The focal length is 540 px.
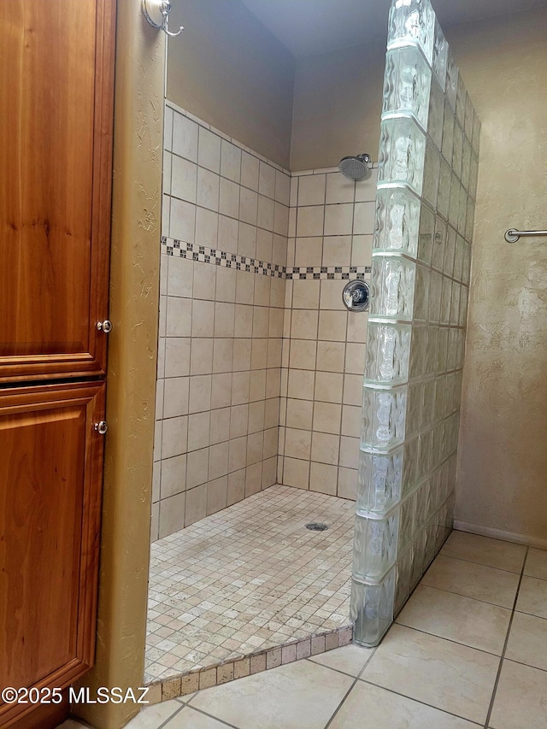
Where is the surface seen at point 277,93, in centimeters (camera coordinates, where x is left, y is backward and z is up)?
(-2, -300, 151)

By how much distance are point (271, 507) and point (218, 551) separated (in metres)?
0.63

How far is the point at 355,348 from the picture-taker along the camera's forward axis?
2.99m

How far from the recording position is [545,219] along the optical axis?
2557mm

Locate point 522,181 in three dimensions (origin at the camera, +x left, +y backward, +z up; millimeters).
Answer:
(-1204, -2598, 884)

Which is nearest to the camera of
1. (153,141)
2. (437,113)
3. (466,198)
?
(153,141)

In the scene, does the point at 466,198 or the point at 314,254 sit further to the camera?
the point at 314,254

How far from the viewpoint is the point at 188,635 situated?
166cm

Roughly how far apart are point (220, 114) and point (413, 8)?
1160 millimetres

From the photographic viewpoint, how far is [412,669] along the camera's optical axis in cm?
167

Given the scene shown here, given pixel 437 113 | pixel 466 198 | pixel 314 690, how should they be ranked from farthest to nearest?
pixel 466 198 > pixel 437 113 > pixel 314 690

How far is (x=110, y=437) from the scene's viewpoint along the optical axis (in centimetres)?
129

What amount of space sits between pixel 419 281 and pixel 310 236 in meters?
1.35

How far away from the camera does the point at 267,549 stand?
2307mm

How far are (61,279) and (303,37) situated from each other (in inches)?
96.4

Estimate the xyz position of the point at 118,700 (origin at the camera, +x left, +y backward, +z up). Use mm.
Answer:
(389, -1349, -843)

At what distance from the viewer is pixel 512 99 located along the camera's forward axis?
2.60 metres

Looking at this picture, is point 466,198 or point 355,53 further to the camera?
point 355,53

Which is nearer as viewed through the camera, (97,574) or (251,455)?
(97,574)

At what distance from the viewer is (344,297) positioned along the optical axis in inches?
117

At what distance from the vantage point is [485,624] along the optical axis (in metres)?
1.94

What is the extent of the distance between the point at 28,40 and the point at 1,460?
806mm

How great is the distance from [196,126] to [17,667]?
82.8 inches
